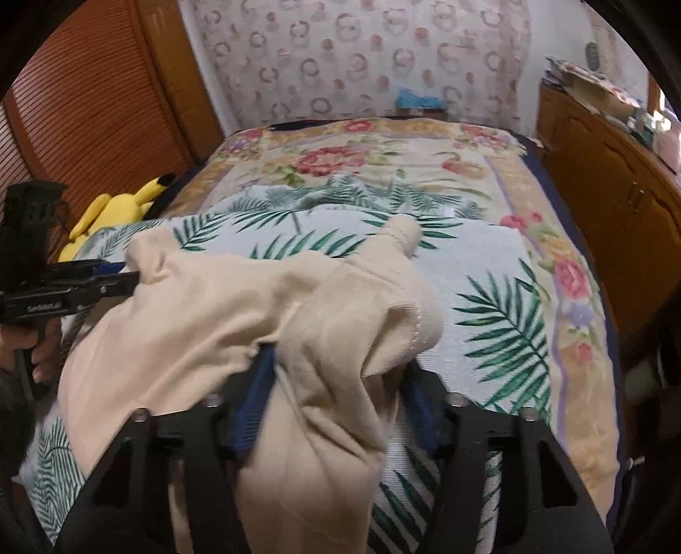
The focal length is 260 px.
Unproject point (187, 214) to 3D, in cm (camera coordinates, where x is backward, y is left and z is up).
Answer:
(-77.9, 50.2, 23.4)

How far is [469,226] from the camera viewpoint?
16.9 cm

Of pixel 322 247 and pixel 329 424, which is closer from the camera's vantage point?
pixel 329 424

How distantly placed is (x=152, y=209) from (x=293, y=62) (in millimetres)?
1450

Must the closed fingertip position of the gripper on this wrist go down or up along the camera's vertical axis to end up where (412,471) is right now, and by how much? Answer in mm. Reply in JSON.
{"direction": "down", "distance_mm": 47}

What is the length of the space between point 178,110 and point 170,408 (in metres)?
1.41

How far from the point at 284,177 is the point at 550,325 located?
2.806 ft

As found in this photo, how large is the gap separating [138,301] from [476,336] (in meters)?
0.20

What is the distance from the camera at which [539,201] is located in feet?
1.85

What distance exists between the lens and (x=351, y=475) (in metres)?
0.08

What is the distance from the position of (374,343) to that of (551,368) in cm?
10.7

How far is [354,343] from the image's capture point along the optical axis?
8.6 centimetres

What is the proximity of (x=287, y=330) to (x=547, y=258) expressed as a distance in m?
0.60

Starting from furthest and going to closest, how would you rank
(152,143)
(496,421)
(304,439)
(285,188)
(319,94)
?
(319,94) > (152,143) > (285,188) > (304,439) > (496,421)

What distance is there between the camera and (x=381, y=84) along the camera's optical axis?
1375mm

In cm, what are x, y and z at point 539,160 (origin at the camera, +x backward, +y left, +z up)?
(-71.7, -82.3, 48.5)

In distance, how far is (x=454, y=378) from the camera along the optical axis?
0.369 feet

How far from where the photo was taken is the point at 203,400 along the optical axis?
0.248 ft

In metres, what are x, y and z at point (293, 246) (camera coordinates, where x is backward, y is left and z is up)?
(-0.189, 0.029, 0.027)

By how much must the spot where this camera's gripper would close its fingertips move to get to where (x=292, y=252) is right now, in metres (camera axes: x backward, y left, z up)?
(-0.056, 0.030, 0.058)

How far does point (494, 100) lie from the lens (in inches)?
46.00

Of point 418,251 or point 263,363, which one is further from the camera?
point 418,251

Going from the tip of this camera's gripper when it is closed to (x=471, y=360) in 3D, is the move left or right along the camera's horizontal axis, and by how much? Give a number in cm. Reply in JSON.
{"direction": "right", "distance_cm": 6.9}

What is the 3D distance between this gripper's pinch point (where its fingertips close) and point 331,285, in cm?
4.2

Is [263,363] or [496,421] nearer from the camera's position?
[496,421]

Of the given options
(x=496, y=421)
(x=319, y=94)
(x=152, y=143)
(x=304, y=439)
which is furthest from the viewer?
(x=319, y=94)

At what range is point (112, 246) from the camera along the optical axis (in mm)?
289
